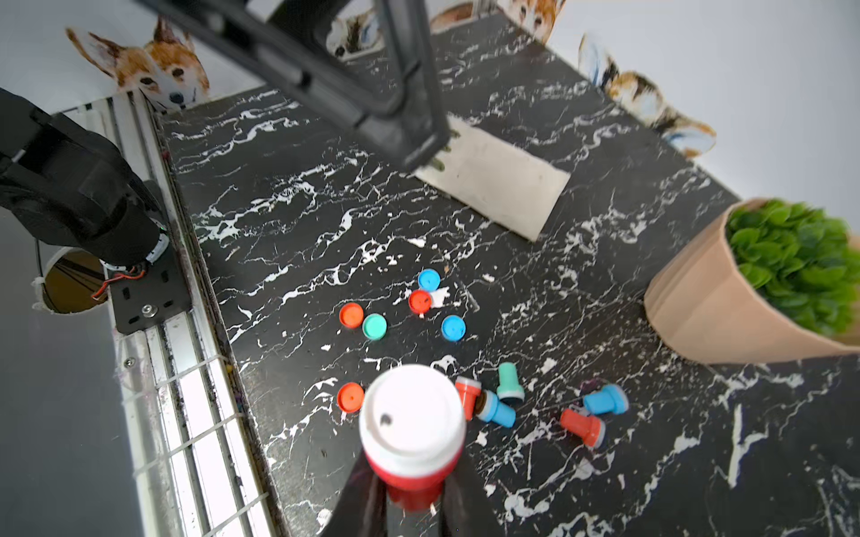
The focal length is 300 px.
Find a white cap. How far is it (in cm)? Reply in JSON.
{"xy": [392, 431], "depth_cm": 6.8}
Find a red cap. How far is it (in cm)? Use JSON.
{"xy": [419, 299], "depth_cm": 35.2}
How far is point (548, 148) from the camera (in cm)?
47.8
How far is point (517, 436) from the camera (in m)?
0.295
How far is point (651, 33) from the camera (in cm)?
48.2
